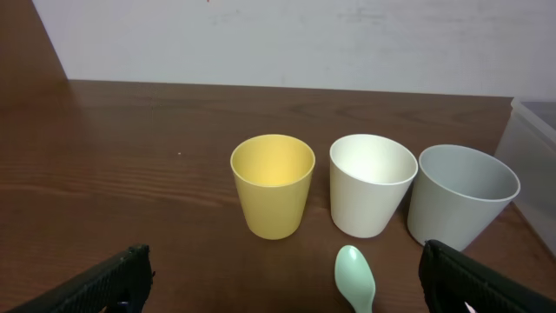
Treated as a south-up map, would the yellow cup at (273, 157) lie to the north of the teal spoon at (354, 277)?
(A) no
(B) yes
-> (A) no
Reading the image line by line, starting at the top like a page of text, which of the teal spoon at (354, 277) or the yellow cup at (273, 157) comes earlier?
(A) the teal spoon
(B) the yellow cup
-> (B) the yellow cup
